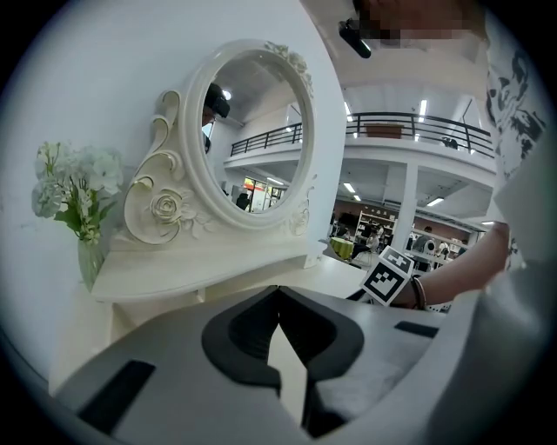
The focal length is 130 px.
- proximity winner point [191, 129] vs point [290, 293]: Point [290, 293].
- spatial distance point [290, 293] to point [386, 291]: 0.20 meters.
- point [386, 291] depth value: 0.17 meters.
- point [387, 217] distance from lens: 4.81 meters.
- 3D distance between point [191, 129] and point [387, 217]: 6.82 meters.
